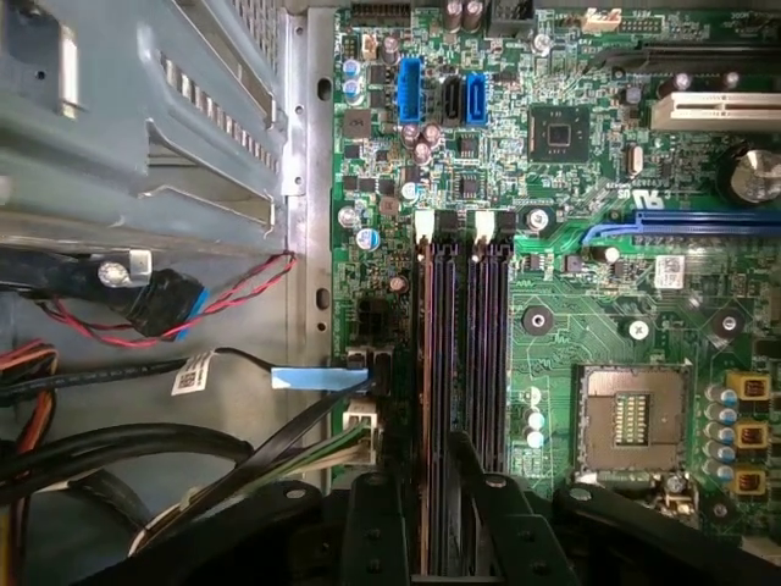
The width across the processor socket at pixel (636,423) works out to 4 centimeters.
